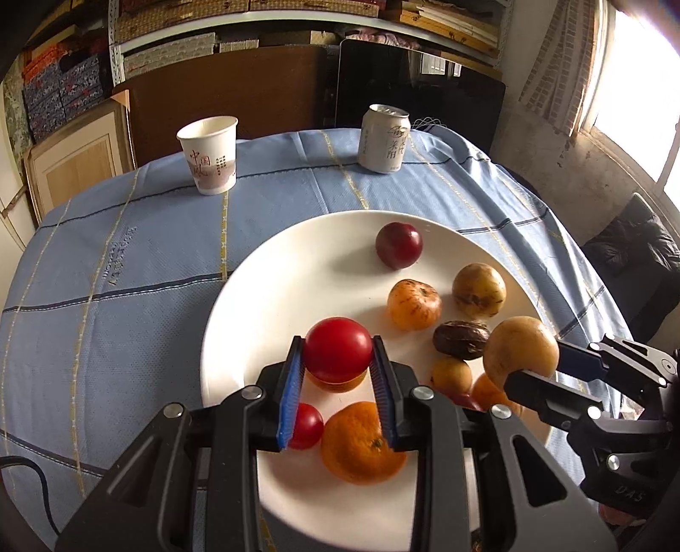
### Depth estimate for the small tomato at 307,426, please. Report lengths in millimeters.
121 millimeters.

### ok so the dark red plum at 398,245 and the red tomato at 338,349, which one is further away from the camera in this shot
The more distant is the dark red plum.

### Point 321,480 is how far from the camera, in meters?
I'd estimate 0.114 meters.

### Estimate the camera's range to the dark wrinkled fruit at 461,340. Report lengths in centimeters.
The depth is 15.3 centimeters.

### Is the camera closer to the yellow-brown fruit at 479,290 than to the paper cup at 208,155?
yes

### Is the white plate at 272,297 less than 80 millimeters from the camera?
no

